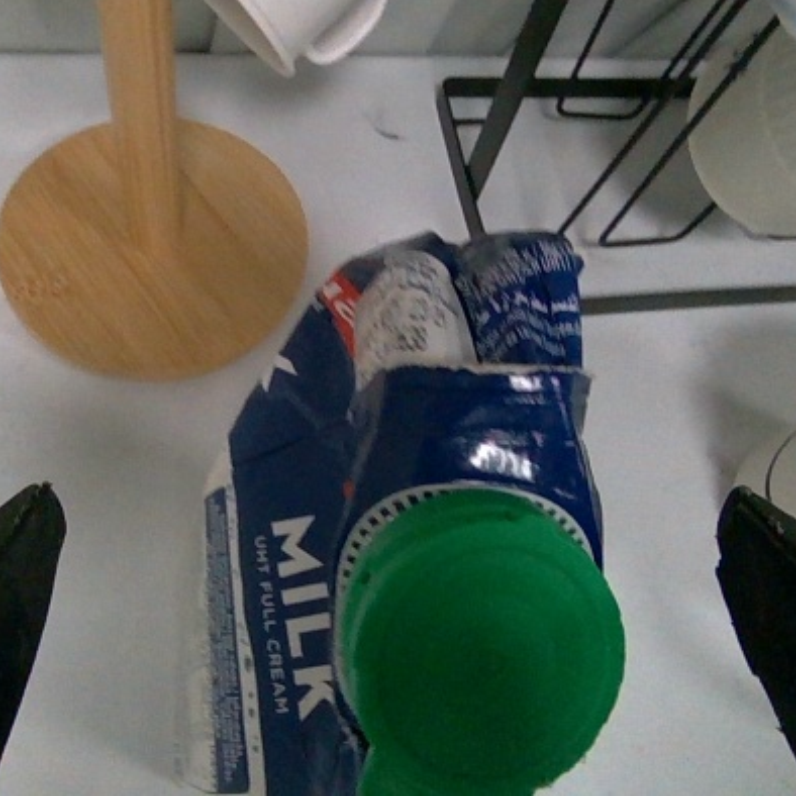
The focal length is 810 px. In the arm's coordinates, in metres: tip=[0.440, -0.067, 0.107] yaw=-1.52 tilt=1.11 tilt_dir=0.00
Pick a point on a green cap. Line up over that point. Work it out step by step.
Green cap: at (481, 637)
Going straight down, the gripper lands at: (371, 493)
Error right in the image ≈ 0.008 m
Error up in the image ≈ -0.020 m
Image right, in the arm's axes = (cos(yaw), sin(yaw)) = (cos(-1.52), sin(-1.52)) = (0.051, -0.999)
Image up, in the arm's axes = (-sin(yaw), cos(yaw)) = (0.999, 0.051)
Move = error right × image right + error up × image up = 0.008 × (0.051, -0.999) + (-0.020) × (0.999, 0.051) = (-0.020, -0.009) m
New position = tip + move = (0.440, -0.067) + (-0.020, -0.009) = (0.420, -0.076) m
Distance to move = √((-0.020)² + (-0.009)²) = 0.022 m
Lined up to begin with (within 0.02 m)? 0.022 ≥ 0.02, so no
